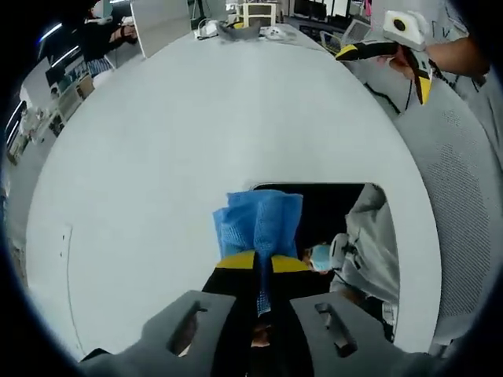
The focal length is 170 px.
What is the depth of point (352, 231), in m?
0.141
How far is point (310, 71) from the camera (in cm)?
31.3
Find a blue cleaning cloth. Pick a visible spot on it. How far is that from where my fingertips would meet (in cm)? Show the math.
Where the fingertips would meet: pixel (254, 249), depth ≈ 12.4 cm
Blue cleaning cloth: pixel (259, 221), depth ≈ 11.9 cm
Ahead = object depth - fingertip depth = 11.9 - 12.4 = -0.5 cm
Right of the fingertips ≈ 0.4 cm
Down from the fingertips ≈ -2.4 cm
Distance = sqrt(ahead^2 + right^2 + down^2) = sqrt((-0.5)^2 + 0.4^2 + (-2.4)^2) = 2.5 cm
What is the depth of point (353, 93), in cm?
27.2
